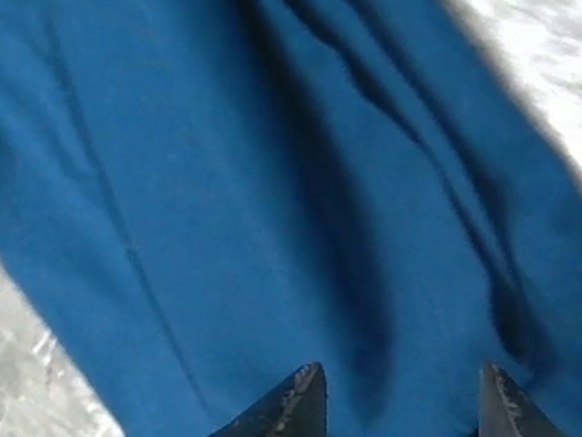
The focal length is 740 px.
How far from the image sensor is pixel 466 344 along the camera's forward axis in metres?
0.176

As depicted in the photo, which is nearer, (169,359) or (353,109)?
(353,109)

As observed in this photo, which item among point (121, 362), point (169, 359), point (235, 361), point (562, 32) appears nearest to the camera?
point (562, 32)

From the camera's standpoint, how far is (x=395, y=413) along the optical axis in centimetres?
19.2

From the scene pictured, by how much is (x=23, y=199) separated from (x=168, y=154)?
9.3 cm

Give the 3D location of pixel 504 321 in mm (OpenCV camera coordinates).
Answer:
(51, 24, 170)

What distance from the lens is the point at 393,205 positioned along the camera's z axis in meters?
0.192

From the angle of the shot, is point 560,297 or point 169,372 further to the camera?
point 169,372

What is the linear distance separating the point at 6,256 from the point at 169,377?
0.313 ft

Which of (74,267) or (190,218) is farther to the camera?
(74,267)

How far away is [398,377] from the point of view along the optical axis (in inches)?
7.57

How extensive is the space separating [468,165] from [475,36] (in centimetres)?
3.1

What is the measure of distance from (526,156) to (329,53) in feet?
0.181

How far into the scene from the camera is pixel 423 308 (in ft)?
0.611

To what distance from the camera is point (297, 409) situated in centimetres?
11.8

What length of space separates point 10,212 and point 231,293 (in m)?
0.124

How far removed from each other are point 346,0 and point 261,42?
1.13 inches

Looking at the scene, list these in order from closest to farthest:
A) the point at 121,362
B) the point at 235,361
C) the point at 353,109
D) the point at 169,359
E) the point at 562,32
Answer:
1. the point at 562,32
2. the point at 353,109
3. the point at 235,361
4. the point at 169,359
5. the point at 121,362

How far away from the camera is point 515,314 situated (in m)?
0.167

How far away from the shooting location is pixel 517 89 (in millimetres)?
171

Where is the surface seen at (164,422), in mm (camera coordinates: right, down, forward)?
(-48, 79, 289)

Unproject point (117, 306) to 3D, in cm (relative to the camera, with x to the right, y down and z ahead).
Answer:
(-6.2, 3.3, 28.2)

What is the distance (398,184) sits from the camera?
189 millimetres
